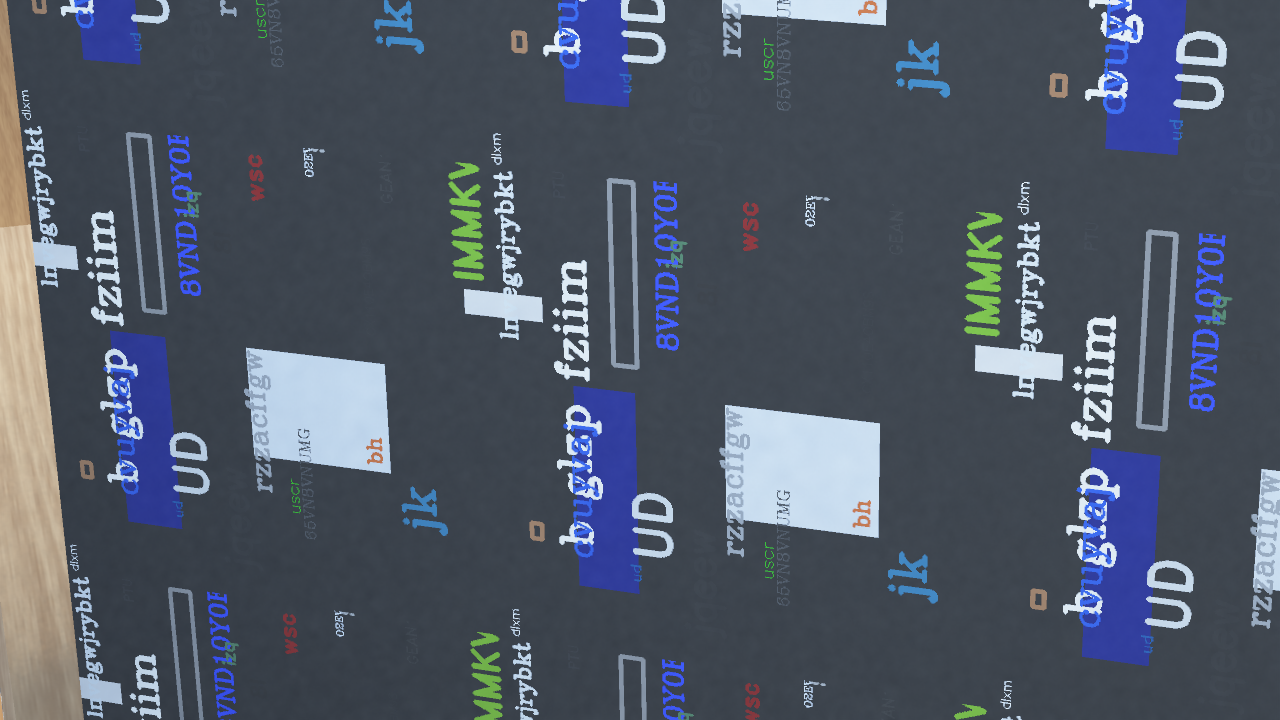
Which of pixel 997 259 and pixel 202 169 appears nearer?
pixel 997 259

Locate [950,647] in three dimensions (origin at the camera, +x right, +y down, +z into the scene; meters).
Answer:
(0.034, 0.032, 0.319)

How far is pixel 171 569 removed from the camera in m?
0.35

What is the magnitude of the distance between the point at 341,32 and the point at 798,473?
70mm

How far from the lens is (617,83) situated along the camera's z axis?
306 mm

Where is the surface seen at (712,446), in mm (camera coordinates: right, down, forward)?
(8, 10, 319)

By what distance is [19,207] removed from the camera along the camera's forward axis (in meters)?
2.97

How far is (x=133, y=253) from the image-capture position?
33.5 cm

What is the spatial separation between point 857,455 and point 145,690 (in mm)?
101

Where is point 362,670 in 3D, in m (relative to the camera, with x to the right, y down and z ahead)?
(-0.033, 0.037, 0.347)

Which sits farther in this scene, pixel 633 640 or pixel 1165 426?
pixel 633 640

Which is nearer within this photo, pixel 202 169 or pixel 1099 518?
pixel 1099 518

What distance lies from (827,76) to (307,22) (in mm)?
59

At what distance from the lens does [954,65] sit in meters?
0.29

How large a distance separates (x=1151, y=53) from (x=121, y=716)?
158 mm

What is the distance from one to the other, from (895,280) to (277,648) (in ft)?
0.31

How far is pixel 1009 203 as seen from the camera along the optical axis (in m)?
0.30

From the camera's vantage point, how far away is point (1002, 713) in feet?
1.05

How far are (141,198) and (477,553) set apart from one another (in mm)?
57

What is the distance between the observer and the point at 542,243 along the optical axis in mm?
317

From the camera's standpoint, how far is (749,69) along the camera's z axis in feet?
0.99
